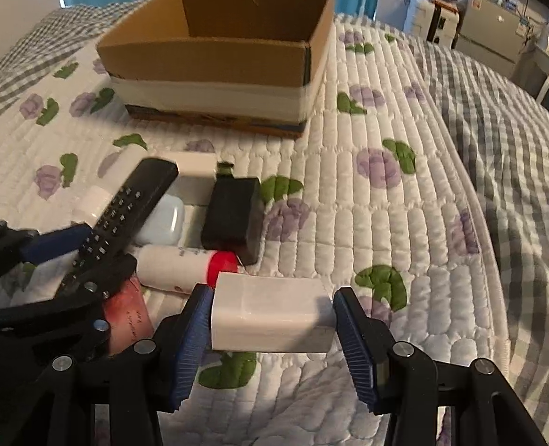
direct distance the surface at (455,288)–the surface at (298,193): 15.4 cm
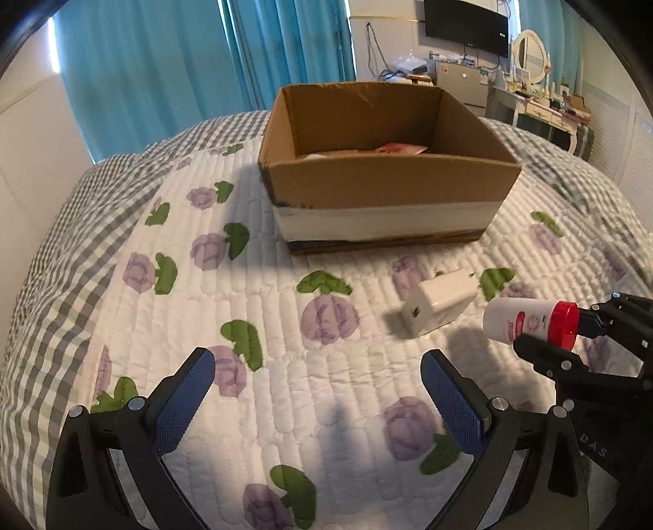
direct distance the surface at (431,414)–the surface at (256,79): 234.2 cm
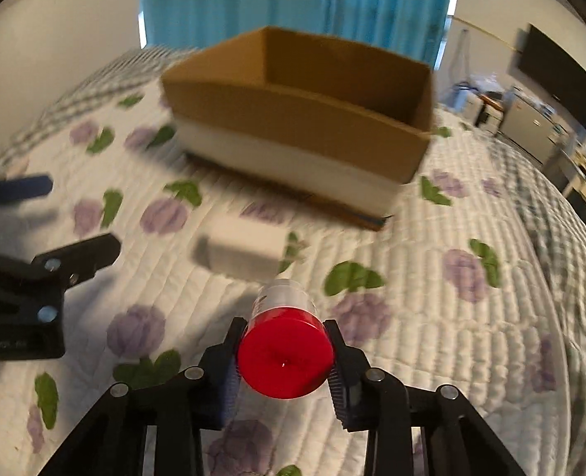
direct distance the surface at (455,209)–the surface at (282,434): 24.8 cm
